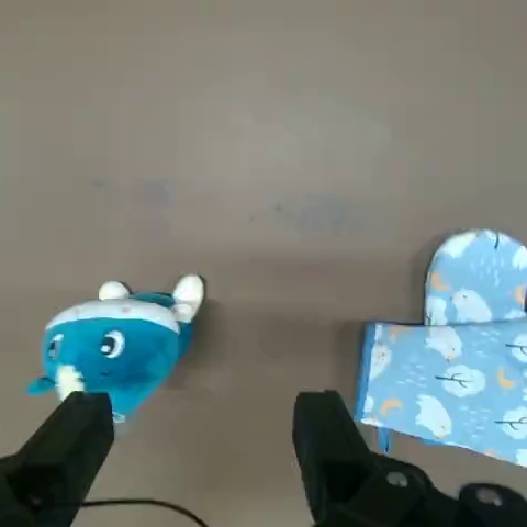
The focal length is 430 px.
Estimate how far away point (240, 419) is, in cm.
56.4
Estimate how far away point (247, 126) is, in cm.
50.4
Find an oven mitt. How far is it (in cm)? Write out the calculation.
Location: (468, 383)
Edge pixels: (466, 447), (495, 233)
Size in the image = sqrt((495 - 466)^2 + (447 - 233)^2) = 216 px
Actual size ≈ 24.7 cm
Distance from the camera = focal length * actual size / size in the image = 430 * 24.7 / 216 = 49.2 cm
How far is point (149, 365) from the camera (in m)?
0.401
